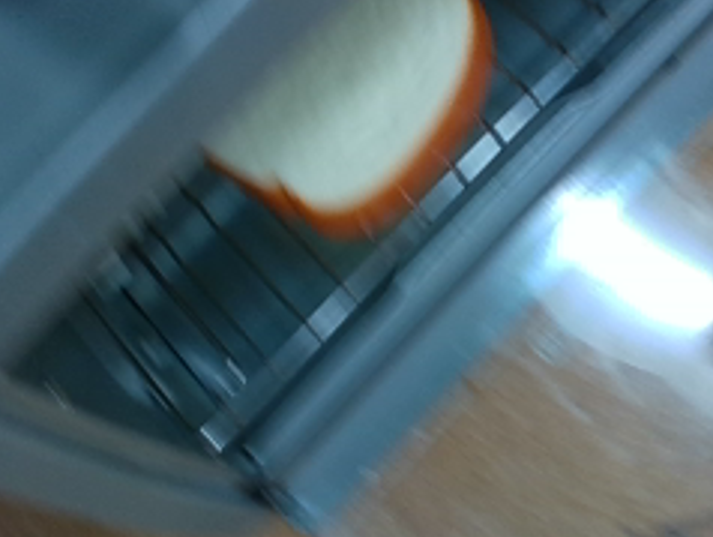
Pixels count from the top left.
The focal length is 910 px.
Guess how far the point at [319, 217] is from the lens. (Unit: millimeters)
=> 300 millimeters.
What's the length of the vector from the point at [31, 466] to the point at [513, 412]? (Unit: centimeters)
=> Roughly 22.6 centimeters.
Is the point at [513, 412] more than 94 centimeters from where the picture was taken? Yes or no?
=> no
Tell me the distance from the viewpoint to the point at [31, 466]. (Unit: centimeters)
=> Around 24.9 centimeters.
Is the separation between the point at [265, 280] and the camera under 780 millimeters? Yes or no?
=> yes
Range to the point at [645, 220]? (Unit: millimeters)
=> Roughly 416 millimeters from the viewpoint.
